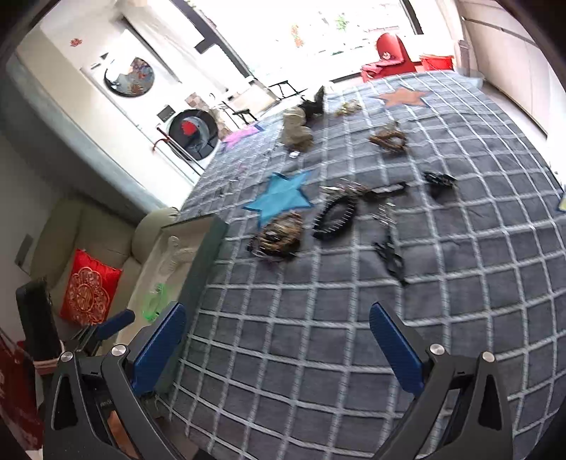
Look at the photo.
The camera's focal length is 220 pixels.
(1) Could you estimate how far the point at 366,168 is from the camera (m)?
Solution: Around 0.27 metres.
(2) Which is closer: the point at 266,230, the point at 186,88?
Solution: The point at 266,230, I think.
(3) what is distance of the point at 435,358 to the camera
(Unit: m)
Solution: Approximately 0.06 metres.
